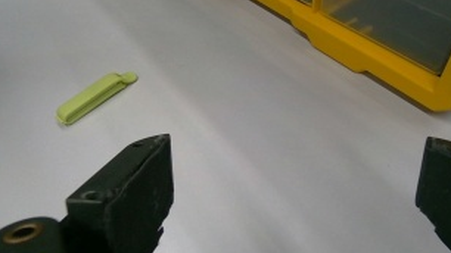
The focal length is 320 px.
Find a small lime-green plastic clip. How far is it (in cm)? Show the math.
Location: (115, 81)
Opposite edges: (58, 120), (129, 72)
Span in pixels = sqrt((129 - 58)^2 + (120 - 72)^2) = 86 px
Physical span ≈ 6.6 cm
Depth = focal length * physical span / span in pixels = 320 * 6.6 / 86 = 24.6 cm
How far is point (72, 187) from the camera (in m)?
0.207
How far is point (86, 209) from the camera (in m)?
0.063
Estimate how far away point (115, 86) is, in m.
0.257
